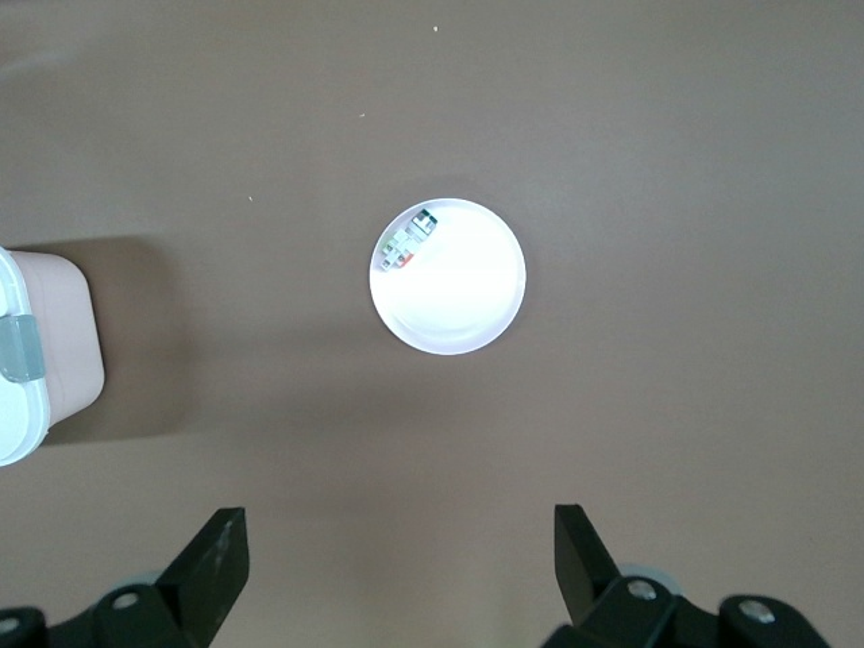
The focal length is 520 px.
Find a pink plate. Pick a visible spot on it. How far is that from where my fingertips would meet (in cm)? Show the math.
Where the fingertips would meet: at (400, 516), depth ≈ 16.4 cm
Pink plate: at (459, 289), depth ≈ 63.0 cm
Ahead = object depth - fingertip depth = 63.0 - 16.4 = 46.6 cm
Right of the fingertips ≈ 4.0 cm
Down from the fingertips ≈ -10.4 cm
Distance = √(ahead² + right² + down²) = √(46.6² + 4.0² + (-10.4)²) = 47.9 cm
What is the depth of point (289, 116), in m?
0.618
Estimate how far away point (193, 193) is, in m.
0.634
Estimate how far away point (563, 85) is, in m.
0.602
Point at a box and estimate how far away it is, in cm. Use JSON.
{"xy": [41, 351], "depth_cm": 51.8}
